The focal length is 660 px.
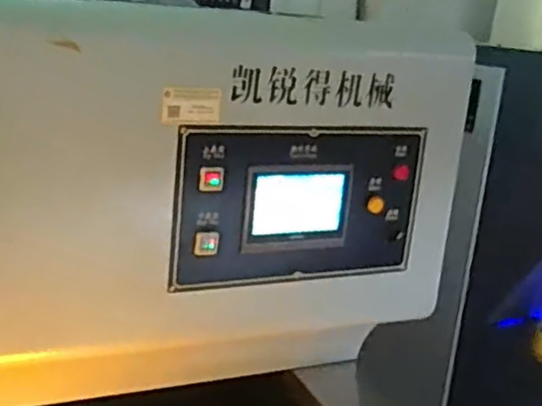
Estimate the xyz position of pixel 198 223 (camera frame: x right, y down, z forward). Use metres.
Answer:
(-0.107, 0.030, 0.954)

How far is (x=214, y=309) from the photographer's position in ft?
3.564

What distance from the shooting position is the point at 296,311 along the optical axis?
1115mm

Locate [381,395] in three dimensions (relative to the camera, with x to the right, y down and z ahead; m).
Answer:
(0.310, 0.541, 1.909)

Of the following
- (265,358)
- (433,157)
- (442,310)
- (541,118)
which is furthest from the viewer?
(442,310)

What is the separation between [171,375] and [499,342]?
89.9cm

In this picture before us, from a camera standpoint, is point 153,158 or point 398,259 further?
point 398,259

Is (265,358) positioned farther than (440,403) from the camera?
No

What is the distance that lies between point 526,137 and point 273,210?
0.854 m

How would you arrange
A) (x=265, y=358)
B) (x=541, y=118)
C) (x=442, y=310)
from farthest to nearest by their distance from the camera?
(x=442, y=310) → (x=541, y=118) → (x=265, y=358)

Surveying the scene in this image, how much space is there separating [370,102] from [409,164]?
0.128 metres

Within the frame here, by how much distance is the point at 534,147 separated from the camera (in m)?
1.571

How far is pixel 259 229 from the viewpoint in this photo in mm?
997

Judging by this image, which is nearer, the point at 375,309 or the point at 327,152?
the point at 327,152

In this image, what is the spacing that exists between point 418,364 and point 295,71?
3.717 ft

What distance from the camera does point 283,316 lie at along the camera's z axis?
3.649 ft

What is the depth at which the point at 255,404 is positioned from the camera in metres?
1.465

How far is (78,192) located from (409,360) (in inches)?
46.66

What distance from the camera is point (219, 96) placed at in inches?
35.93

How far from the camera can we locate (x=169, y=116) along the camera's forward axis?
2.917ft

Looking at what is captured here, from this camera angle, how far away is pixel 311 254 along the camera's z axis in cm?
106.4

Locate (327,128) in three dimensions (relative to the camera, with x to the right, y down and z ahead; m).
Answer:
(0.087, -0.116, 1.009)

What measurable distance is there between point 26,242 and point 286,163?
40.7 centimetres
